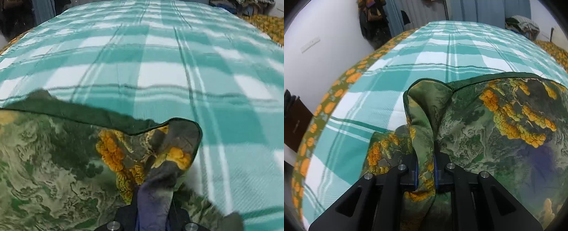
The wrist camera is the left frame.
(1) Quick one: depth of the teal checked bedspread at column 209, row 90? Give it in inches. Format: JSON
Solution: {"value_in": 9.5}
(2) Please compare the spot at column 194, row 117 and the spot at column 101, row 184 and say which is nearer to the camera. Format: JSON
Solution: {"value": "spot at column 101, row 184"}
(3) Of the spot at column 262, row 133 and the spot at column 91, row 183, which has the smaller depth? Format: JSON
Solution: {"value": "spot at column 91, row 183"}
